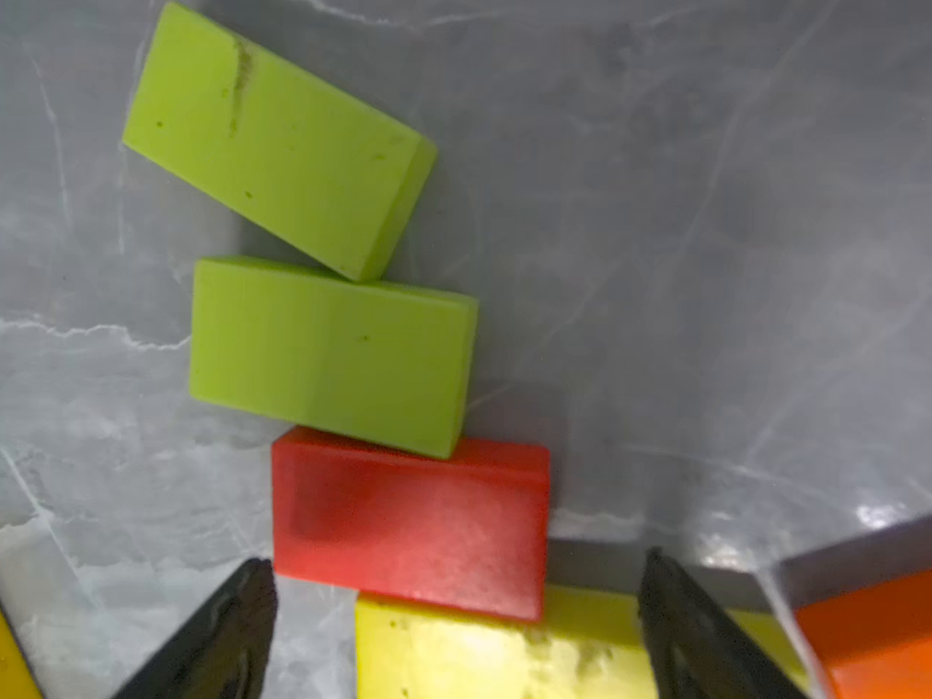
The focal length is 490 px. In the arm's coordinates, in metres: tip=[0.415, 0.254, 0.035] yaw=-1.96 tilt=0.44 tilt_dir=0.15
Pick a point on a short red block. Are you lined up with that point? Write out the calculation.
Short red block: pixel (409, 522)
Where the gripper would land: (446, 567)
Offset right in the picture ≈ -0.008 m
Offset up in the picture ≈ 0.009 m
Picture right, in the arm's axes = (cos(yaw), sin(yaw)) = (cos(-1.96), sin(-1.96)) = (-0.379, -0.925)
Picture up, in the arm's axes = (-sin(yaw), cos(yaw)) = (0.925, -0.379)
Move = offset right * picture right + offset up * picture up = -0.008 * (-0.379, -0.925) + 0.009 * (0.925, -0.379) = (0.011, 0.004) m
Target = tip + move = (0.415, 0.254) + (0.011, 0.004) = (0.426, 0.258) m
Length of the move = sqrt(0.011^2 + 0.004^2) = 0.012 m
Lined up (within 0.02 m)? 0.012 < 0.02, so yes
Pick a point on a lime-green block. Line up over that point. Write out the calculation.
Lime-green block: pixel (331, 353)
Where the gripper would land: (446, 567)
Offset right in the picture ≈ -0.025 m
Offset up in the picture ≈ 0.042 m
Picture right, in the arm's axes = (cos(yaw), sin(yaw)) = (cos(-1.96), sin(-1.96)) = (-0.379, -0.925)
Picture up, in the arm's axes = (-sin(yaw), cos(yaw)) = (0.925, -0.379)
Move = offset right * picture right + offset up * picture up = -0.025 * (-0.379, -0.925) + 0.042 * (0.925, -0.379) = (0.048, 0.007) m
Target = tip + move = (0.415, 0.254) + (0.048, 0.007) = (0.463, 0.261) m
Length of the move = sqrt(0.048^2 + 0.007^2) = 0.049 m
Already lined up (within 0.02 m)? 0.049 >= 0.02, so no
